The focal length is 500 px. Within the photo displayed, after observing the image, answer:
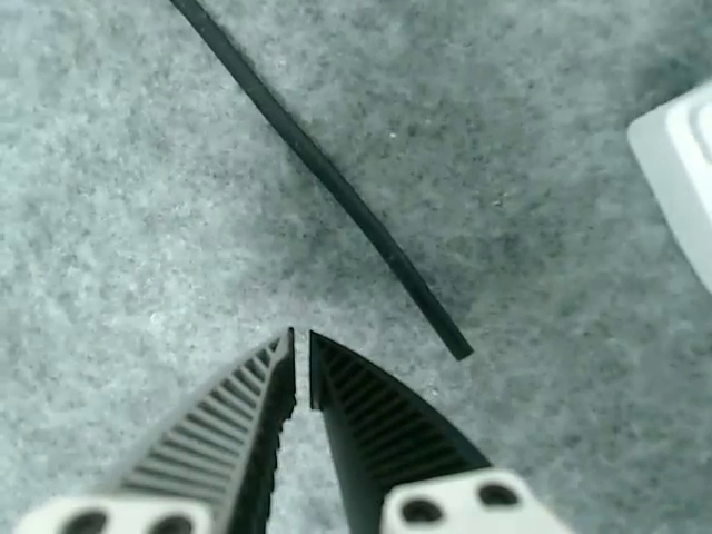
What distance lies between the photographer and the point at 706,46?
4.49 inches

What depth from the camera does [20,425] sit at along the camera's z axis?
6.16 inches

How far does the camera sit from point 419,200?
0.129 metres

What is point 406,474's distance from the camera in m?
0.082

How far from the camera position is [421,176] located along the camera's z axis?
12.8 cm

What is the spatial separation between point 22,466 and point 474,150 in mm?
166

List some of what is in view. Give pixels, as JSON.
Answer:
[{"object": "white socket", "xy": [680, 167]}]

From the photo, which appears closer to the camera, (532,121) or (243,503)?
(243,503)

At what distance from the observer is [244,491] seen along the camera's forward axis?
0.079 meters

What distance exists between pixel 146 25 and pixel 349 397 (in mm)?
100

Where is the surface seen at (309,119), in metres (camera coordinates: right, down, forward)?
(-0.009, -0.036, 0.126)

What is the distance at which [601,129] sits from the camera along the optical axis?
0.397 feet

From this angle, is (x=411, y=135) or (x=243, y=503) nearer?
(x=243, y=503)

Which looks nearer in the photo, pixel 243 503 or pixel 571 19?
pixel 243 503

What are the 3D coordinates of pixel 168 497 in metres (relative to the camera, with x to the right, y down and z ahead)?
(-0.026, 0.034, 0.075)

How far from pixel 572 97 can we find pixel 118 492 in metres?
0.122

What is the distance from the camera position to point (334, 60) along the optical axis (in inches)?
4.82
